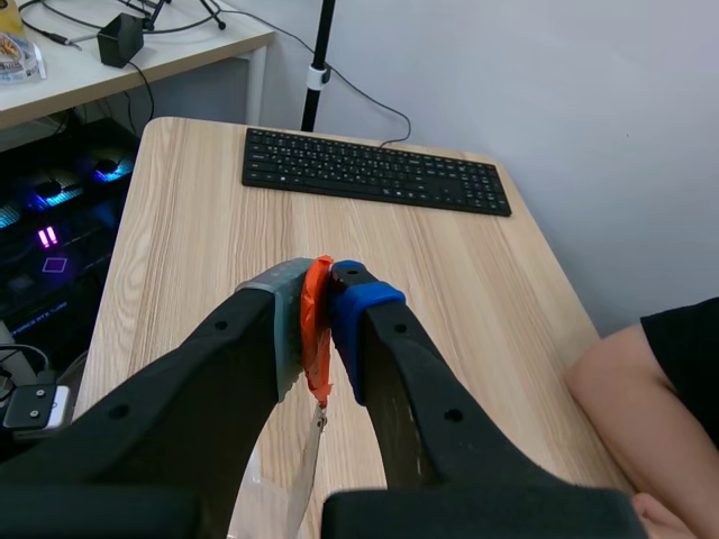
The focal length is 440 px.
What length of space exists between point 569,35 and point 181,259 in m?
0.62

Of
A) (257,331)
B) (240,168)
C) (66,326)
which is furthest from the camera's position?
(66,326)

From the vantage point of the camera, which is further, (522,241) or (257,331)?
(522,241)

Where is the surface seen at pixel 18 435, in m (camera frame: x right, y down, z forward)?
(-0.284, 0.137, 0.353)

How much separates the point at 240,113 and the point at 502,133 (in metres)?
0.61

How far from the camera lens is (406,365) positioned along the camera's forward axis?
0.08 metres

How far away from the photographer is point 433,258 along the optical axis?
593 millimetres

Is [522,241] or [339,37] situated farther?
[339,37]

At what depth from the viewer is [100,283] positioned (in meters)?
1.02

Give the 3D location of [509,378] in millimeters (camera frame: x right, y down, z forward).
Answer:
(162, 127, 498)

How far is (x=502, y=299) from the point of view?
576 millimetres

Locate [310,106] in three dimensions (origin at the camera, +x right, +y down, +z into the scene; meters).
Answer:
(-0.093, -0.267, 0.726)

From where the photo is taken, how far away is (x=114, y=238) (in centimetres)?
104.5

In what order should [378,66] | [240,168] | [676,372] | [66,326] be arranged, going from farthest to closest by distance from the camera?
[66,326] > [378,66] > [240,168] > [676,372]

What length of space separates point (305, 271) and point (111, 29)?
30.23 inches

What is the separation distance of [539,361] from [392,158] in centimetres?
36.8

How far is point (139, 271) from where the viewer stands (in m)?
0.47

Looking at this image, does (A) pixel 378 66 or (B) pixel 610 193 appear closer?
(B) pixel 610 193

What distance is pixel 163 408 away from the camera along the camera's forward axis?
6.4 centimetres

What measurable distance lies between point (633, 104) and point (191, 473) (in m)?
0.75

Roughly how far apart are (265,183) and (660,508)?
0.55 metres

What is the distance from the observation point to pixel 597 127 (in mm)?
673

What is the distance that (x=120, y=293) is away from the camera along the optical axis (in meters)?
0.45
